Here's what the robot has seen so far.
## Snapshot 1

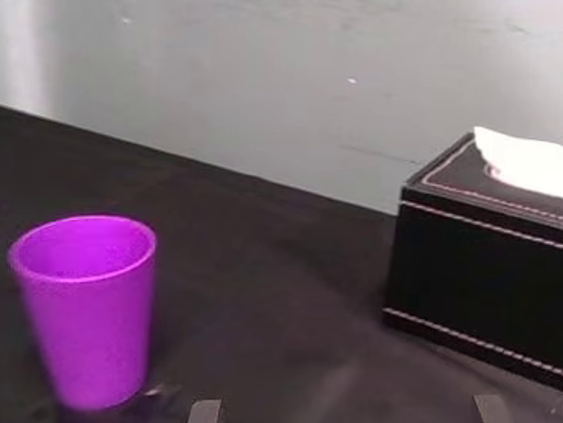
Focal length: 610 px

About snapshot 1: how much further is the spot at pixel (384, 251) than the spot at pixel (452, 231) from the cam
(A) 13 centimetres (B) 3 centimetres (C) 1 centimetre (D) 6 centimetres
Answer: A
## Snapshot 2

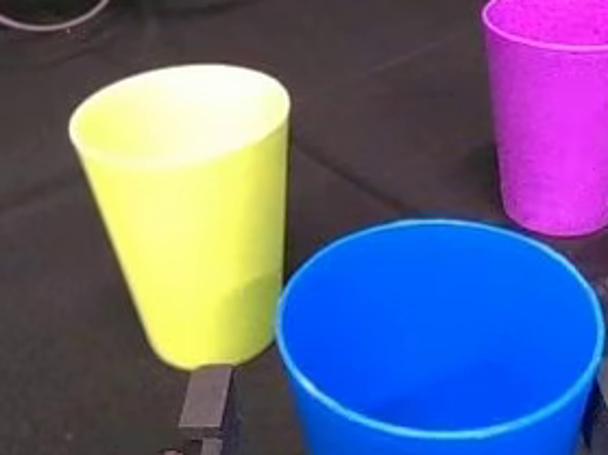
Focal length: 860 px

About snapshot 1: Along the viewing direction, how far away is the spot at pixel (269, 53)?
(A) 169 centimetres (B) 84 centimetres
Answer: B
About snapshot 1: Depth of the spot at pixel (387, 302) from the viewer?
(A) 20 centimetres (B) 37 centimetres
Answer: B
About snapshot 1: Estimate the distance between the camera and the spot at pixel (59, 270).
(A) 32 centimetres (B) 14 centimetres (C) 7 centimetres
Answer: A
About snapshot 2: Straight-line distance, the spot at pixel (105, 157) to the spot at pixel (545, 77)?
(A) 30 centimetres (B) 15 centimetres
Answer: B
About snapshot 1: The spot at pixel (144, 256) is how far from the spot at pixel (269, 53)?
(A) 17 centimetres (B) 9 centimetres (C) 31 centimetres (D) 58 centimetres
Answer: D
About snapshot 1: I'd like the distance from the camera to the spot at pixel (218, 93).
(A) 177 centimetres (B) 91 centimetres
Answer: B
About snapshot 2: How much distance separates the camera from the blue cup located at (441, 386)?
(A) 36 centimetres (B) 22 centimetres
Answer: B
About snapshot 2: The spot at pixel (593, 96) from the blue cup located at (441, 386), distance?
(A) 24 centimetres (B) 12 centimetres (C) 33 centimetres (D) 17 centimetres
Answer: B
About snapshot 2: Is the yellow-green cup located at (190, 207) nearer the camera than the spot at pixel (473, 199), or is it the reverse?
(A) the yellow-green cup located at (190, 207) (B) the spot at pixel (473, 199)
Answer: A
